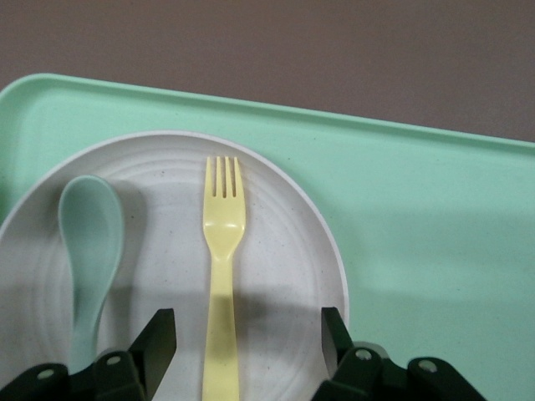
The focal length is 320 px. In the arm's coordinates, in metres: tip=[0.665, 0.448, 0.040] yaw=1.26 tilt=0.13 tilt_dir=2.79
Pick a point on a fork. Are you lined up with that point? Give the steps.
Fork: at (221, 276)
Going straight down, the gripper lands at: (251, 300)
Offset right in the picture ≈ -0.016 m
Offset up in the picture ≈ 0.017 m
Picture right, in the arm's axes = (cos(yaw), sin(yaw)) = (cos(1.26), sin(1.26)) = (0.306, 0.952)
Picture up, in the arm's axes = (-sin(yaw), cos(yaw)) = (-0.952, 0.306)
Move = offset right · picture right + offset up · picture up = -0.016 · (0.306, 0.952) + 0.017 · (-0.952, 0.306) = (-0.021, -0.010) m
Goal = tip + move = (0.665, 0.448) + (-0.021, -0.010) = (0.644, 0.438) m
Length of the move = √((-0.021)² + (-0.010)²) = 0.023 m
Lined up (within 0.02 m)? 0.023 ≥ 0.02, so no
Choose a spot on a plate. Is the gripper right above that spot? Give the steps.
Plate: at (284, 251)
Going straight down, the gripper lands at: (251, 300)
Offset right in the picture ≈ 0.022 m
Offset up in the picture ≈ 0.030 m
Picture right, in the arm's axes = (cos(yaw), sin(yaw)) = (cos(1.26), sin(1.26)) = (0.306, 0.952)
Picture up, in the arm's axes = (-sin(yaw), cos(yaw)) = (-0.952, 0.306)
Move = offset right · picture right + offset up · picture up = 0.022 · (0.306, 0.952) + 0.030 · (-0.952, 0.306) = (-0.022, 0.030) m
Goal = tip + move = (0.665, 0.448) + (-0.022, 0.030) = (0.643, 0.478) m
Length of the move = √((-0.022)² + 0.030²) = 0.037 m
Lined up (within 0.02 m)? 0.037 ≥ 0.02, so no
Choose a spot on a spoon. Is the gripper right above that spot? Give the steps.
Spoon: at (88, 242)
Going straight down, the gripper lands at: (251, 300)
Offset right in the picture ≈ -0.090 m
Offset up in the picture ≈ 0.038 m
Picture right, in the arm's axes = (cos(yaw), sin(yaw)) = (cos(1.26), sin(1.26)) = (0.306, 0.952)
Picture up, in the arm's axes = (-sin(yaw), cos(yaw)) = (-0.952, 0.306)
Move = offset right · picture right + offset up · picture up = -0.090 · (0.306, 0.952) + 0.038 · (-0.952, 0.306) = (-0.064, -0.074) m
Goal = tip + move = (0.665, 0.448) + (-0.064, -0.074) = (0.601, 0.374) m
Length of the move = √((-0.064)² + (-0.074)²) = 0.098 m
Lined up (within 0.02 m)? 0.098 ≥ 0.02, so no
